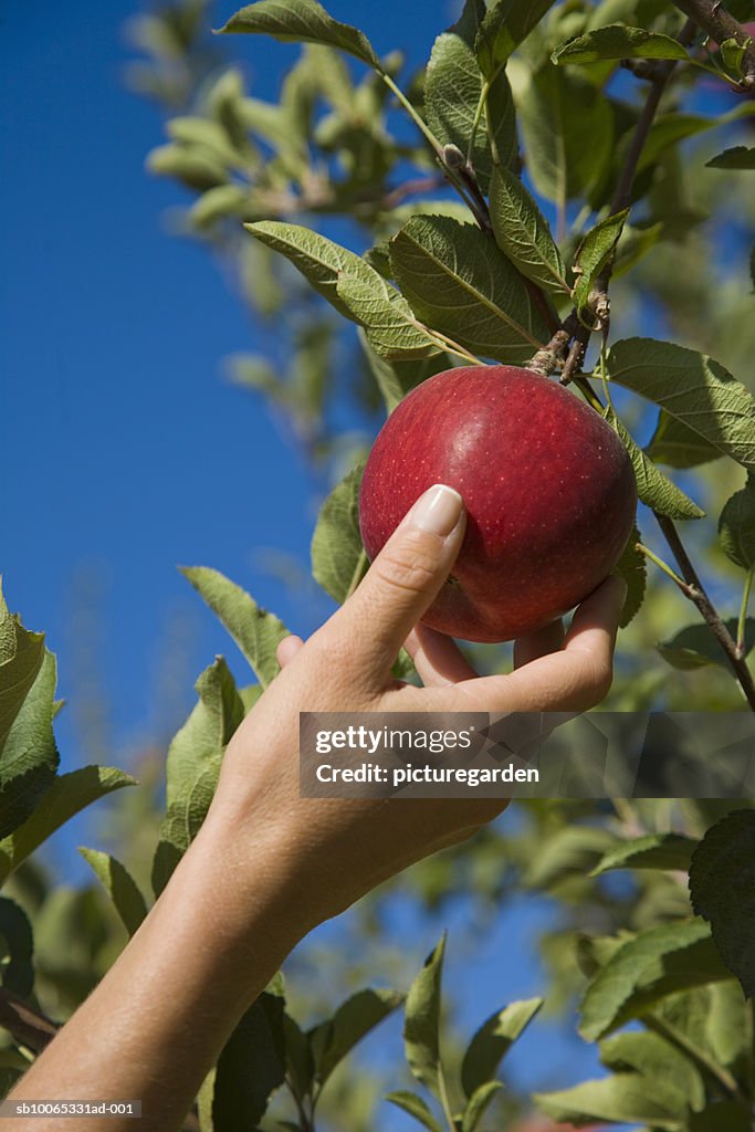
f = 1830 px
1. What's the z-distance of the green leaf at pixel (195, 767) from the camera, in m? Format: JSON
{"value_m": 0.60}
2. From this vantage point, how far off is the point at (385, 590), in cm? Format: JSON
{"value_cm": 47}
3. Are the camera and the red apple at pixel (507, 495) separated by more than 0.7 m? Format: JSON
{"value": false}
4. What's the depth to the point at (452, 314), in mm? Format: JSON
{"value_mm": 551}
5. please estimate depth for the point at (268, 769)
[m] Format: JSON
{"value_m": 0.46}
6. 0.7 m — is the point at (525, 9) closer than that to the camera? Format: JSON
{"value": true}
